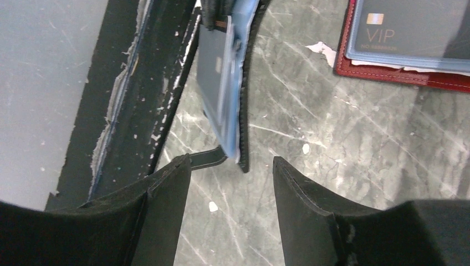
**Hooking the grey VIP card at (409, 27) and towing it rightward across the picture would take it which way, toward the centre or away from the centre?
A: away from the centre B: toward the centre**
A

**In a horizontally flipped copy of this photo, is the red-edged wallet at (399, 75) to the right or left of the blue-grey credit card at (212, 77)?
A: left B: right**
A

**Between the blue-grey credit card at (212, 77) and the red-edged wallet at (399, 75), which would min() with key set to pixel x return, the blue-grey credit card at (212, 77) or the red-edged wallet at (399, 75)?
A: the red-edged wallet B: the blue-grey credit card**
B

